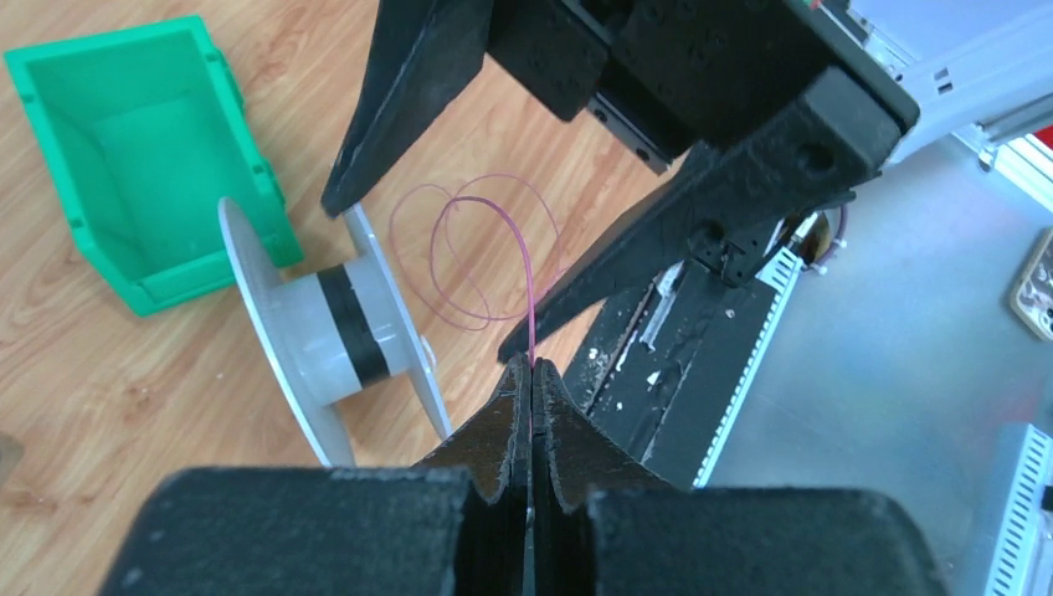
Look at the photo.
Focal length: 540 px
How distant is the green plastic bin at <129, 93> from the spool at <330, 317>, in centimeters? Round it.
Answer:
28 cm
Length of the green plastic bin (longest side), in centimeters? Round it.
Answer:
18 cm
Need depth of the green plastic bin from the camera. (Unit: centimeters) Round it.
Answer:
41 cm
